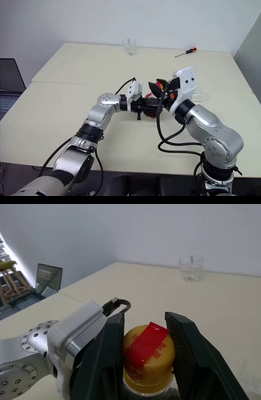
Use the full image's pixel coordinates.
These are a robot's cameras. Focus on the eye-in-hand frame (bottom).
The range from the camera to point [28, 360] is 7.2 in.
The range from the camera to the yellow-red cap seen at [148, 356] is 3.0 in.
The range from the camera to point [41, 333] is 8.0 in.
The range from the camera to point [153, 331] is 3.3 in.
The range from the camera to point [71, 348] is 4.4 in.
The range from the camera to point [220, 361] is 2.4 in.
